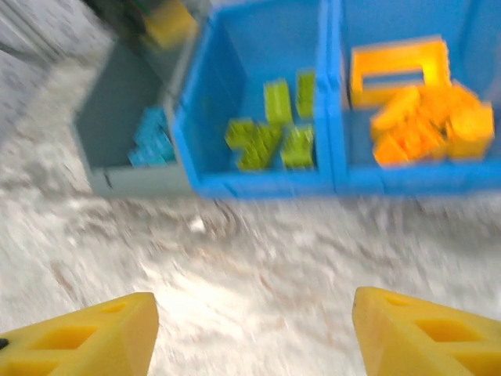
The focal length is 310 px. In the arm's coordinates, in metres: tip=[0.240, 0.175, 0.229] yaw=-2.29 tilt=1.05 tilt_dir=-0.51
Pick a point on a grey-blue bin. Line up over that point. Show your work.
Grey-blue bin: pixel (125, 180)
Where the gripper would land: (340, 354)
Error right in the picture: about -0.220 m
Error up in the picture: about 0.195 m
Picture right, in the arm's axes = (cos(yaw), sin(yaw)) = (cos(-2.29), sin(-2.29)) = (-0.659, -0.752)
Picture up, in the arm's axes = (-sin(yaw), cos(yaw)) = (0.752, -0.659)
Move = error right * picture right + error up * picture up = -0.220 * (-0.659, -0.752) + 0.195 * (0.752, -0.659) = (0.292, 0.037) m
New position = tip + move = (0.240, 0.175) + (0.292, 0.037) = (0.532, 0.212) m
Length of the move = sqrt(0.292^2 + 0.037^2) = 0.294 m
Lined up before the move (within 0.02 m)? 0.294 >= 0.02, so no
